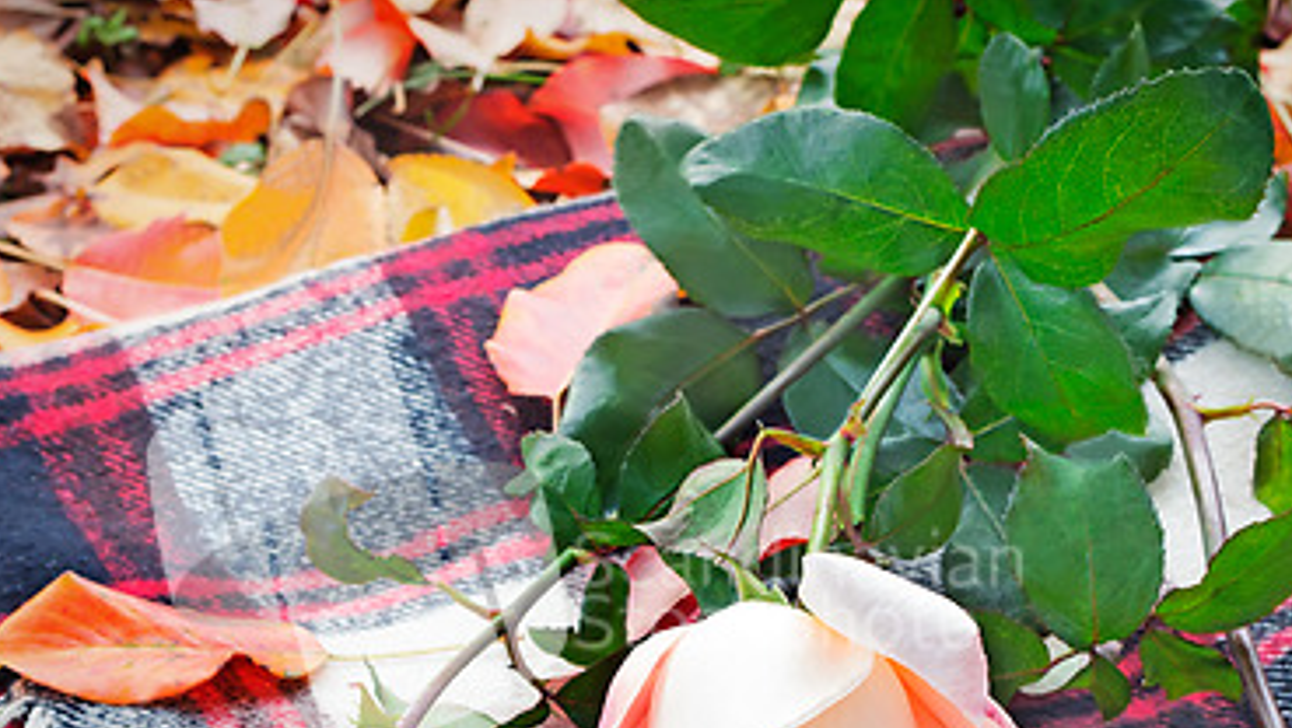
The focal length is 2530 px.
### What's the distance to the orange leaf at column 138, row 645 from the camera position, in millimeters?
518 mm

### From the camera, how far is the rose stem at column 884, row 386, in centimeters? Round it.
47 cm

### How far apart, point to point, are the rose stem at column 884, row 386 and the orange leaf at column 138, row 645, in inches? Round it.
6 in

